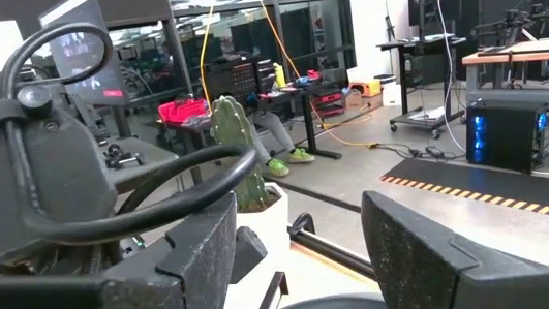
Input: depth check: the point at 355,103 vs the point at 217,24, which is farther
Output: The point at 355,103 is the farther one.
Input: Out of the point at 423,89 and the point at 390,132, which is closer in?
Output: The point at 390,132, I think.
Input: Does the point at 362,298 lie farther from the camera than the point at 379,17?
Output: no
Input: distance camera the point at 316,13
[metres]
Output: The depth is 5.4 metres.
Input: Could you work out the distance between the point at 217,24 and the point at 390,132 (metres)?
Output: 2.6 metres or so.
Input: Using depth, how far is the point at 362,298 from the point at 316,13 (metres)?
Output: roughly 5.7 metres
Input: How distant is the point at 355,103 from the point at 423,89 (metres)?
Output: approx 1.1 metres
